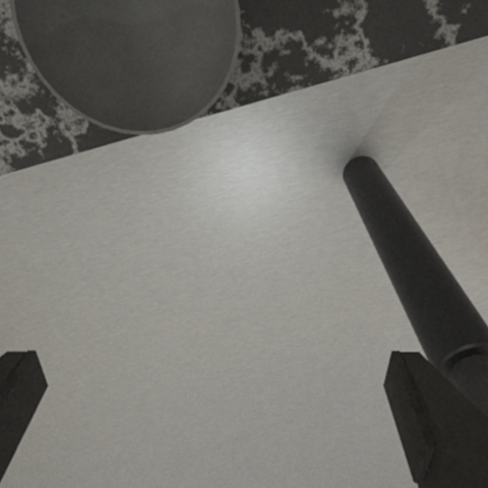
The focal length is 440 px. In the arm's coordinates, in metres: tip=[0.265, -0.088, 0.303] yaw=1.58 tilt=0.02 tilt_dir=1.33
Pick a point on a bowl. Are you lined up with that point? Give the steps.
Bowl: pixel (131, 57)
Spot straight below the gripper: (234, 98)
Offset right in the image ≈ -0.084 m
Offset up in the image ≈ 0.034 m
Image right, in the arm's axes = (cos(yaw), sin(yaw)) = (cos(1.58), sin(1.58)) = (-0.009, 1.000)
Image up, in the arm's axes = (-sin(yaw), cos(yaw)) = (-1.000, -0.009)
Move = offset right * image right + offset up * image up = -0.084 * (-0.009, 1.000) + 0.034 * (-1.000, -0.009) = (-0.033, -0.084) m
Target = tip + move = (0.265, -0.088) + (-0.033, -0.084) = (0.232, -0.172) m
Length of the move = sqrt((-0.033)^2 + (-0.084)^2) = 0.090 m
Lined up (within 0.02 m)? 0.090 >= 0.02, so no
